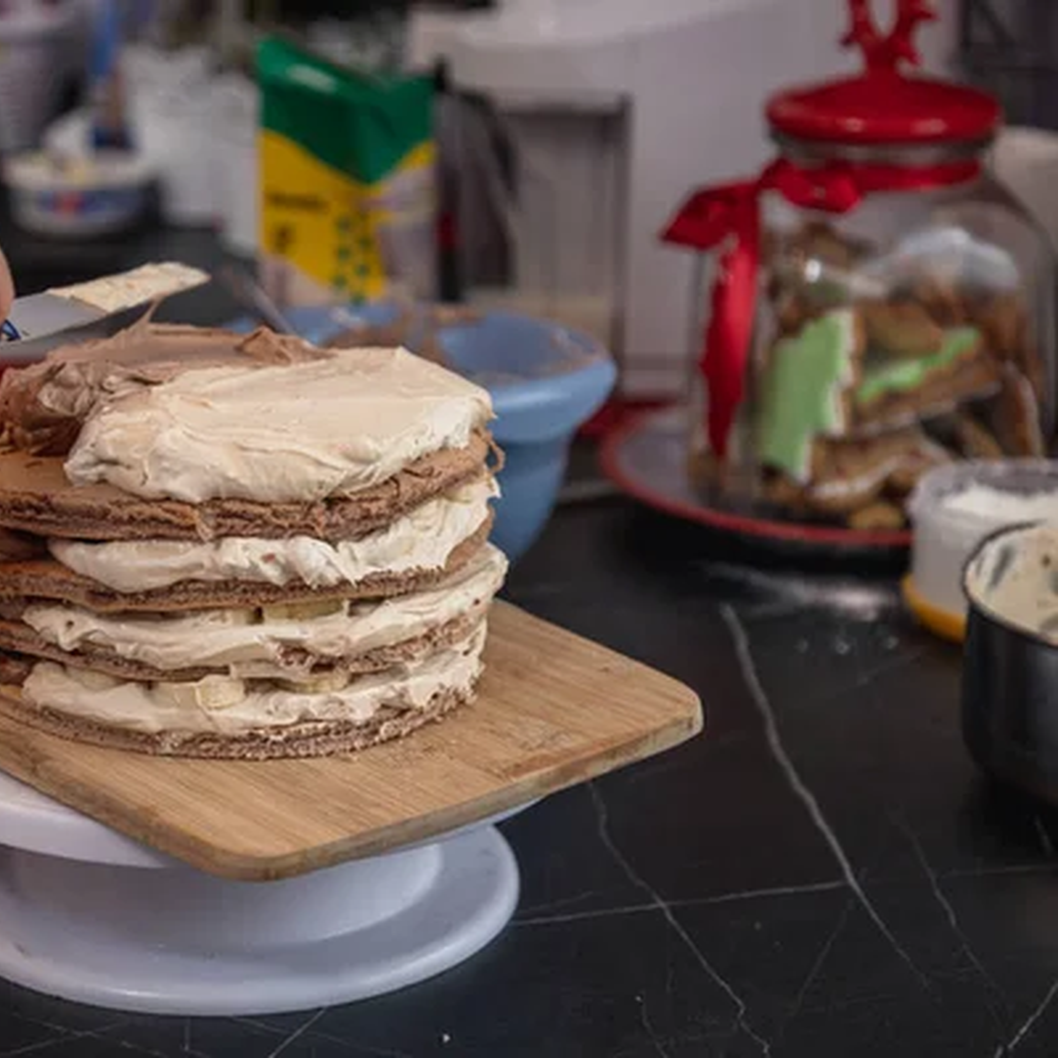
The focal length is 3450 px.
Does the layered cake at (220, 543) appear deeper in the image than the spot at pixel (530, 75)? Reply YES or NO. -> NO
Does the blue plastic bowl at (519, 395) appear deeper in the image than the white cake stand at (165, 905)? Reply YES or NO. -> YES
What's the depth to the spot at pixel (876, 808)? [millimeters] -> About 1354 mm
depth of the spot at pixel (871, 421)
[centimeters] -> About 158.7 cm
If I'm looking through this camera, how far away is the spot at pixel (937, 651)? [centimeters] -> About 149.7 cm
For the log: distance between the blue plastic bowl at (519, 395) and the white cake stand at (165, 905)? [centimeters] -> About 32.8 cm
